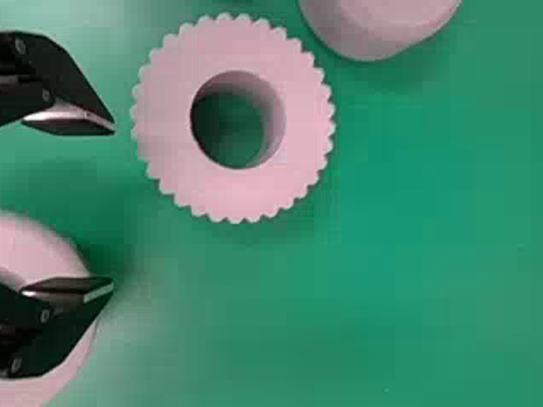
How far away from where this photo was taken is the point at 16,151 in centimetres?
20.9

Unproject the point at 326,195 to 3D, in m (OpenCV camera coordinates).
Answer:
(0.039, -0.005, 0.259)

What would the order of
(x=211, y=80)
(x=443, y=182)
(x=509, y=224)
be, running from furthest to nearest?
(x=509, y=224) → (x=443, y=182) → (x=211, y=80)

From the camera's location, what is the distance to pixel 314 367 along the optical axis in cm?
26.8

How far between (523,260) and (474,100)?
14.4 centimetres

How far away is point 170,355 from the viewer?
0.790 feet

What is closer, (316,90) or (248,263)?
(316,90)

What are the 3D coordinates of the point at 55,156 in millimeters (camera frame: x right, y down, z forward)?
(-128, -28, 215)

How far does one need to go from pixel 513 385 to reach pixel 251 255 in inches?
10.64

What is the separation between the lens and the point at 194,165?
7.35 inches

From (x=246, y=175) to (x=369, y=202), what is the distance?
0.114 m

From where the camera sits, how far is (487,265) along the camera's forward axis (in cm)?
30.4

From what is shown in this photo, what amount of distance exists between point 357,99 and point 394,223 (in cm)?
9.5

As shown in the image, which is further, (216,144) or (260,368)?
(260,368)

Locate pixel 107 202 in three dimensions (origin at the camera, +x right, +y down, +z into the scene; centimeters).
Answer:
(-10.1, 0.0, 22.4)

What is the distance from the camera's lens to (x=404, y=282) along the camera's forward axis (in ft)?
0.928

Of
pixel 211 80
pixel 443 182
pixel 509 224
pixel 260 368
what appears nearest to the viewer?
pixel 211 80

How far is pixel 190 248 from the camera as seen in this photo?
239 millimetres

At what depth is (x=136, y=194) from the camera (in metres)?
0.228

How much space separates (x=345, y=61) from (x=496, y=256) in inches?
8.04

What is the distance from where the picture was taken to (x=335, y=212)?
262 mm

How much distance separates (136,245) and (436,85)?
24.5 cm
